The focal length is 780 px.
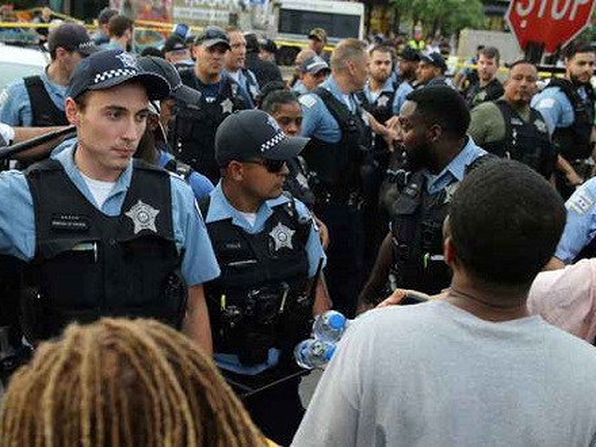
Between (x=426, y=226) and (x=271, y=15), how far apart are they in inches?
1172

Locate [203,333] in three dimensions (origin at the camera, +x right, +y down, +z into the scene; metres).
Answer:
(-0.31, 0.37, 2.60)

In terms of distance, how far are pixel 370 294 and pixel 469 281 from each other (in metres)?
2.30

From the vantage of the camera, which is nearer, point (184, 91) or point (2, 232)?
point (2, 232)

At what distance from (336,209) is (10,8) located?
19.2 meters

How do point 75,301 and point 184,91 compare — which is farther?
point 184,91

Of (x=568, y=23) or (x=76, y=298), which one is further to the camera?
(x=568, y=23)

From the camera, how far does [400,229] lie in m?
3.72

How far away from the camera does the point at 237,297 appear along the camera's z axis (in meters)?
2.85

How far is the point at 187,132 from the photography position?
6021mm

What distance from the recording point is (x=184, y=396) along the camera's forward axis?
1.06 m

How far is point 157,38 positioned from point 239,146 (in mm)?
14106

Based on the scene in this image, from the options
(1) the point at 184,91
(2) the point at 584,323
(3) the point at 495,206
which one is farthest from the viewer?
(1) the point at 184,91

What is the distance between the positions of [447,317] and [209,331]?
1.26 m

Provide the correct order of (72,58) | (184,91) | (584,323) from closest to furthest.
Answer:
(584,323)
(184,91)
(72,58)

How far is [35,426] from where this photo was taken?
1024mm

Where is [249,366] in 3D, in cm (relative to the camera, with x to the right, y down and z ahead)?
(-18, 54, 294)

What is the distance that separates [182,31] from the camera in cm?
970

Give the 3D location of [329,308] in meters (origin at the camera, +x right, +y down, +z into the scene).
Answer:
(0.14, 0.36, 3.36)

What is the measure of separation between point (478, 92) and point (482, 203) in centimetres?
731

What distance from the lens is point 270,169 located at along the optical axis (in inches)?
120

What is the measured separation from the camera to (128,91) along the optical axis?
2410mm

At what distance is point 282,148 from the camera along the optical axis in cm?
311
